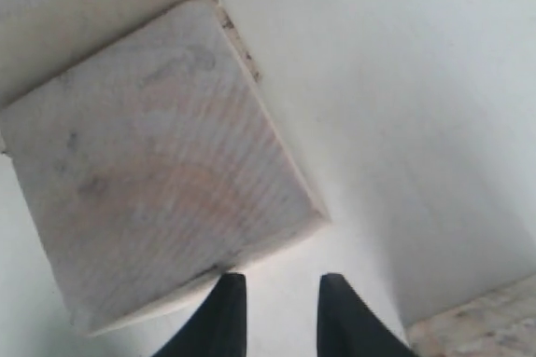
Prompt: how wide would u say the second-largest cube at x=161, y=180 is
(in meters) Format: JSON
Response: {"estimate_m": 0.060}

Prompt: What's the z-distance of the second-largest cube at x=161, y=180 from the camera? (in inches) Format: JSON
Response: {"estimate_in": 4.0}

